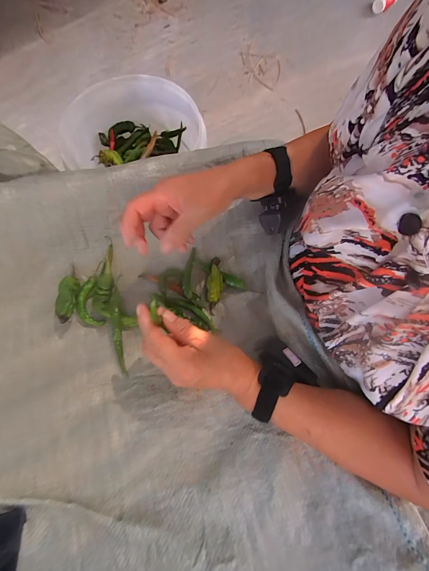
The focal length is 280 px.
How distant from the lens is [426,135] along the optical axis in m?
0.209

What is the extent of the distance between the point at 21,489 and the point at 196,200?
37.5cm

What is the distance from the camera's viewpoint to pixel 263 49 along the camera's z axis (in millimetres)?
1286

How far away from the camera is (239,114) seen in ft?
3.706

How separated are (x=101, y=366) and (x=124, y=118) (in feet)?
1.695

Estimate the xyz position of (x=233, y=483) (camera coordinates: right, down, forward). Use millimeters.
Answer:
(22, 231, 329)

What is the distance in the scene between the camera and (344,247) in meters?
0.281

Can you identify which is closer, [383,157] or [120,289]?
[383,157]

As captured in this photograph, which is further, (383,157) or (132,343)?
(132,343)

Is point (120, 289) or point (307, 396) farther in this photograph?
point (120, 289)

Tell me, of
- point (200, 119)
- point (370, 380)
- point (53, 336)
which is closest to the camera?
point (370, 380)

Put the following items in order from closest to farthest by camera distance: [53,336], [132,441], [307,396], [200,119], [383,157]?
[383,157] → [307,396] → [132,441] → [53,336] → [200,119]

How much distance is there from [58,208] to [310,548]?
0.498m

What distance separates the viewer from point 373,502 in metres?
0.299

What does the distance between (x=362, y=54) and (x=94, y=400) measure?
1616 millimetres

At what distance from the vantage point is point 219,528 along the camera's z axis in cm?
32.0

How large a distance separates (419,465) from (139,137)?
0.724m

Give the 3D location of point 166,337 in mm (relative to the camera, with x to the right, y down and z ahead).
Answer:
(-48, 53, 284)

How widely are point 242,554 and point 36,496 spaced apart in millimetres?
234

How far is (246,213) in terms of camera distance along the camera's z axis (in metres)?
0.434

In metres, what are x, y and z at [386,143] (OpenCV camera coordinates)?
(0.144, -0.119, 0.236)

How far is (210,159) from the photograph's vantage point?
42.7cm

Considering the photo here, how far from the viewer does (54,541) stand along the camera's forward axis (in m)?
0.308
